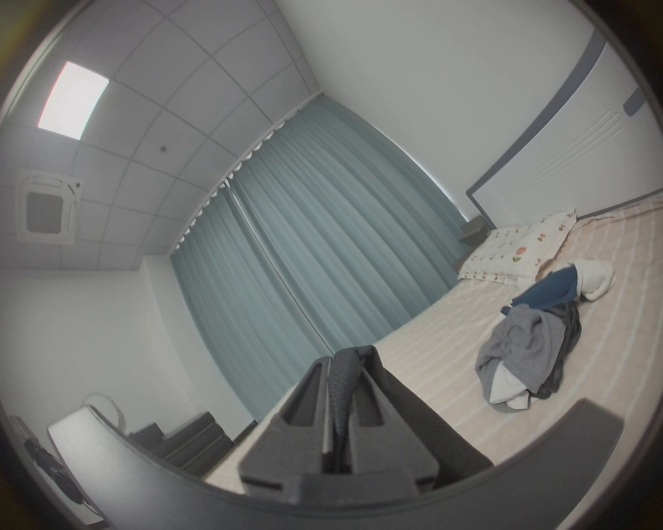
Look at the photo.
[request] Does the surface at 471,131 or the surface at 188,258 sit farther from the camera?
(A) the surface at 188,258
(B) the surface at 471,131
[reply] A
[request] Order the surface at 396,326 and the surface at 453,329 by distance to the camera: which is closest?
(A) the surface at 453,329
(B) the surface at 396,326
[reply] A
[request] Let me know the depth of the surface at 215,142.
(A) 1.55 meters
(B) 1.00 meters
[reply] A
[request] Find the depth of the surface at 189,215.
(A) 4.32 meters
(B) 2.11 meters
[reply] B
[request] Please tell me the depth of the surface at 416,240 as seen from the camera.
(A) 0.84 meters
(B) 0.49 meters
(C) 1.45 meters
[reply] C
[request] Between the surface at 471,131 and the surface at 453,329, how far is it?
(A) 1.03 meters
(B) 2.22 meters
(C) 4.81 meters
(D) 10.39 meters
[reply] A
[request] How far is the surface at 188,258 away from the surface at 189,215?
(A) 0.22 meters
(B) 0.38 meters
(C) 1.09 meters
(D) 0.64 meters
[reply] D
